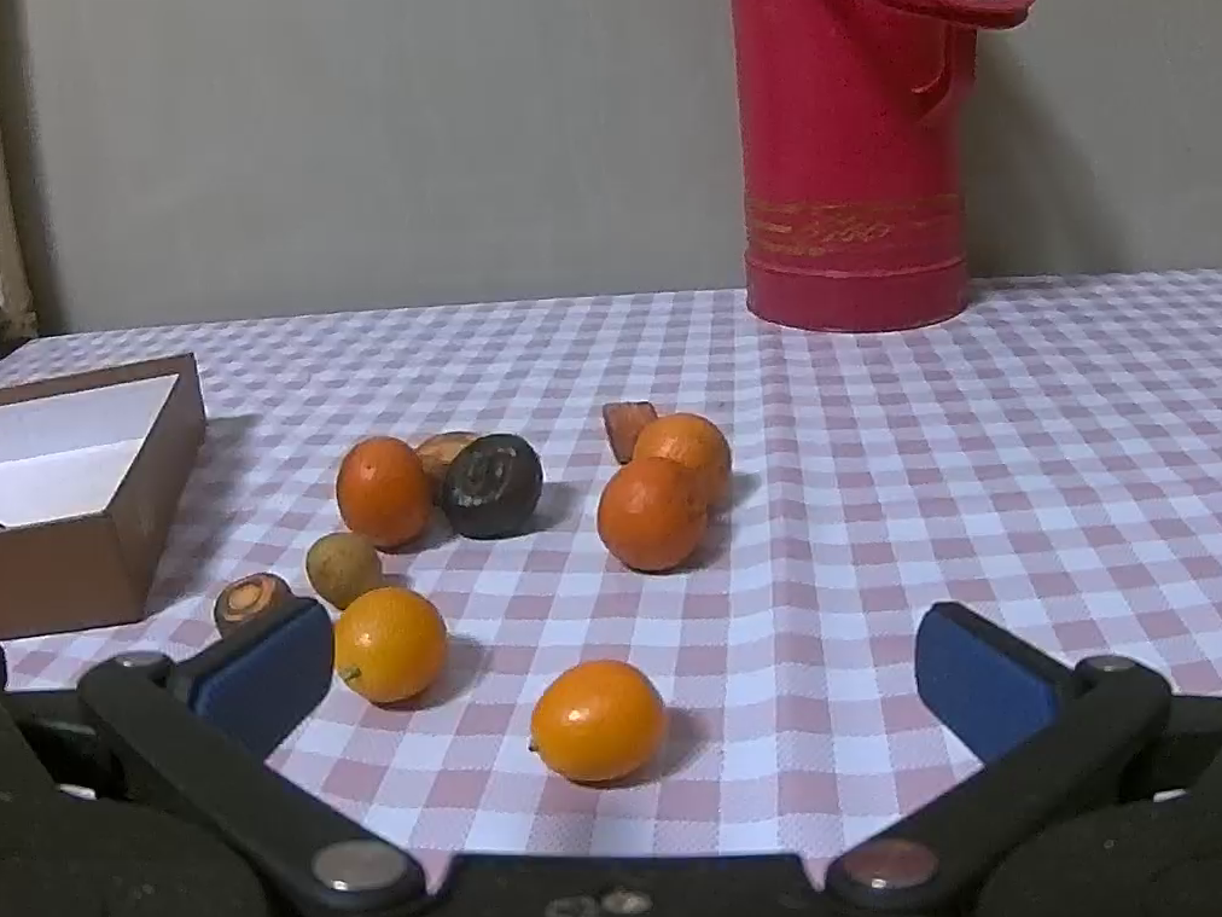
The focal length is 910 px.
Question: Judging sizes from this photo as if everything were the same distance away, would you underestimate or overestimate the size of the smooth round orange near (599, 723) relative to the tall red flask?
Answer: overestimate

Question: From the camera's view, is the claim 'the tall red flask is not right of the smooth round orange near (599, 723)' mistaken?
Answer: yes

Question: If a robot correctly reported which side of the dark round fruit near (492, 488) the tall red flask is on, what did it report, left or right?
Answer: right

